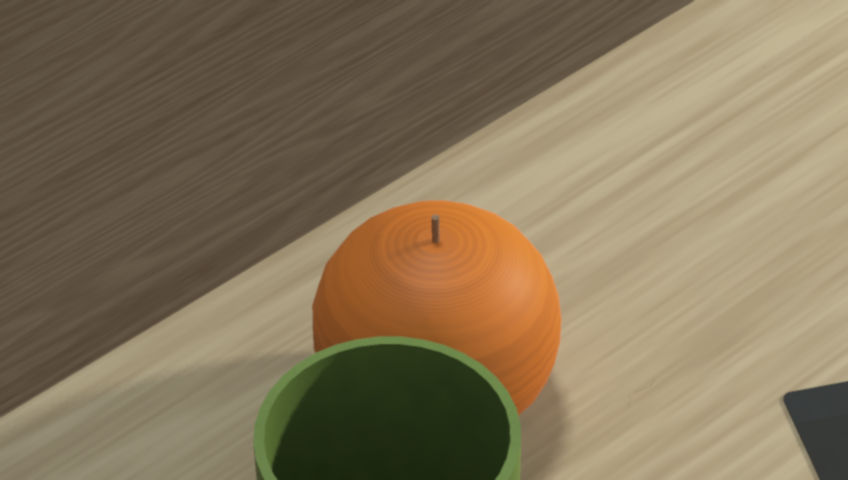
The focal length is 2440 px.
nearest to cam (pixel 382,439|pixel 532,230): pixel 382,439
pixel 346,120 camera distance (cm): 209.4
sensor-to-pixel 534,223 distance (cm): 88.4
